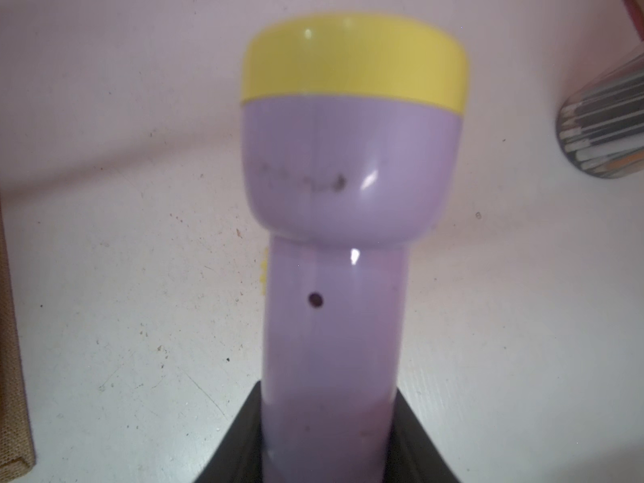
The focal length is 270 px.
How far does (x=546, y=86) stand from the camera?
25.9 cm

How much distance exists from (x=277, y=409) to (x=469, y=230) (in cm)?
23.1

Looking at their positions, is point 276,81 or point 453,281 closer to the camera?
point 276,81

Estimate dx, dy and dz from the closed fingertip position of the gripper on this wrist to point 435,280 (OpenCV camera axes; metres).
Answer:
(0.098, -0.019, 0.140)

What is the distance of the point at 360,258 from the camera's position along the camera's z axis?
0.059m

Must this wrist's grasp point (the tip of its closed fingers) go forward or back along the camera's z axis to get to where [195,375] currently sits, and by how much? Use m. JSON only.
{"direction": "forward", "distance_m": 0.132}

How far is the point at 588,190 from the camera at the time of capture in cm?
24.6

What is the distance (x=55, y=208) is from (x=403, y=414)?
32.2cm

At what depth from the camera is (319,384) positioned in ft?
0.209

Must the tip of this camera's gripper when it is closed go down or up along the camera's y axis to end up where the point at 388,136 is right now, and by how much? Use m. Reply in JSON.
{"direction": "up", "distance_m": 0.069}

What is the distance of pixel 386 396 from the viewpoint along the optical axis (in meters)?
0.069

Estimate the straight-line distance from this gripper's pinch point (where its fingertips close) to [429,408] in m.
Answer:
0.173

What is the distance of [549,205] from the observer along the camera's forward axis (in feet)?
0.802

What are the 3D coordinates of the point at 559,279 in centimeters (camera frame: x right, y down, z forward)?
(21.0, 3.2, 23.6)

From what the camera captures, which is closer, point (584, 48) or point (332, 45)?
point (332, 45)

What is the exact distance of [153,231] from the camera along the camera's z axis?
24.3cm

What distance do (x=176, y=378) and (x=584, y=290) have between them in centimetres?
35.8

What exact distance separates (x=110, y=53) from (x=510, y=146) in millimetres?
397

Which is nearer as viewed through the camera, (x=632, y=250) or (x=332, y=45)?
(x=332, y=45)

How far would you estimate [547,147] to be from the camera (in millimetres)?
252

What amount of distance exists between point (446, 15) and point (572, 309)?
0.284m

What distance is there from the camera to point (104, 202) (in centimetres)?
24.7

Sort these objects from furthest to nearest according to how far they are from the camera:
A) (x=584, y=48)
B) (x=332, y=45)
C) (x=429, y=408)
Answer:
(x=584, y=48) → (x=429, y=408) → (x=332, y=45)

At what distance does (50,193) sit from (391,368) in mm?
328

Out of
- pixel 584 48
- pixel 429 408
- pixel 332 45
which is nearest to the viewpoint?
pixel 332 45

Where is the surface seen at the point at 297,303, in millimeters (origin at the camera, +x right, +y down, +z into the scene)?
(-6, 13, 62)

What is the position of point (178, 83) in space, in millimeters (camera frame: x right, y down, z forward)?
(-138, -142, 263)
